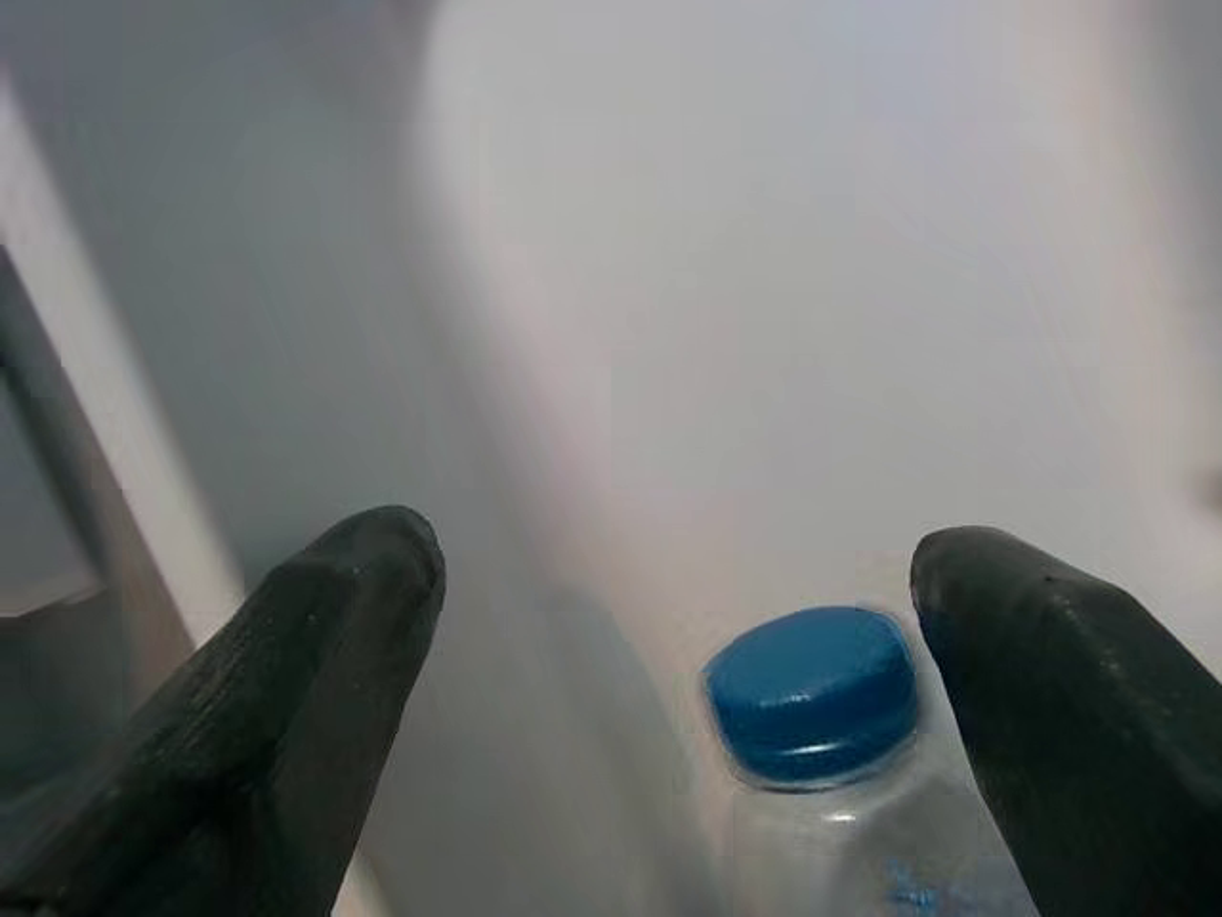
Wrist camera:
For a 1cm opening, is the blue cap narrow enough?

no

